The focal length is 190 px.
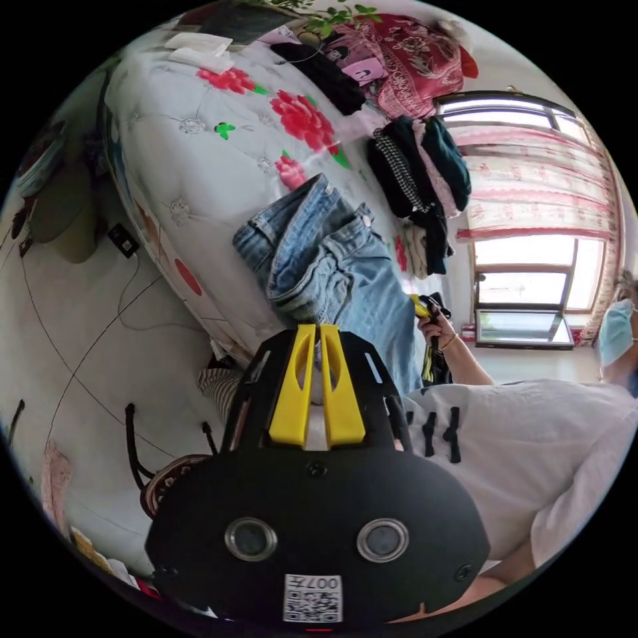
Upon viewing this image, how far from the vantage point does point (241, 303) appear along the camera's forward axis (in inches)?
8.64

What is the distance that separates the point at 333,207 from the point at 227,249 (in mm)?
153

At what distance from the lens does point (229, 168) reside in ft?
0.515

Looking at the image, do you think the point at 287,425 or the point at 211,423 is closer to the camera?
the point at 287,425

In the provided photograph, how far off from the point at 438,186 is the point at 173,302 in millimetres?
1107

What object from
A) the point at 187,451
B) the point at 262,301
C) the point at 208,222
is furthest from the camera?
the point at 187,451

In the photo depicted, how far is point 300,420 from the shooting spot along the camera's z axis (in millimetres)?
65

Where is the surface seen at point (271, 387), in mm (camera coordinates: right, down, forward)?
(-22, 28, 77)

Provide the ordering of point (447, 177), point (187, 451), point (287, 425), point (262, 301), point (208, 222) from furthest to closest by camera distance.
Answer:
point (187, 451) → point (447, 177) → point (262, 301) → point (208, 222) → point (287, 425)

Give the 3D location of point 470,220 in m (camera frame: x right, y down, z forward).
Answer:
(1.142, -0.789, 1.032)

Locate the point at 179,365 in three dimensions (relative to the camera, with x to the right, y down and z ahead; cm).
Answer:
(-66.6, 19.5, 69.8)

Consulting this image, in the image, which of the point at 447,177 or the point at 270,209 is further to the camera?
the point at 447,177

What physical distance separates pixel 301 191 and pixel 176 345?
2.792 feet

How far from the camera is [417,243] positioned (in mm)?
686

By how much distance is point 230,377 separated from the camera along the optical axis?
2.287 feet

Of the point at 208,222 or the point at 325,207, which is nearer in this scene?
the point at 208,222

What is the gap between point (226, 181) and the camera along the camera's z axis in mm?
159

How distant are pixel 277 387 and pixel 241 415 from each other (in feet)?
0.065

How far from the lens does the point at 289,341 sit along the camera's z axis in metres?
0.104

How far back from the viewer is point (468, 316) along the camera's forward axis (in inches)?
82.80

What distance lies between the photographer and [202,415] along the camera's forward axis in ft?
2.469

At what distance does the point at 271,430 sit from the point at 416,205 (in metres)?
0.709

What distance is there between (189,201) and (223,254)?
0.075 metres
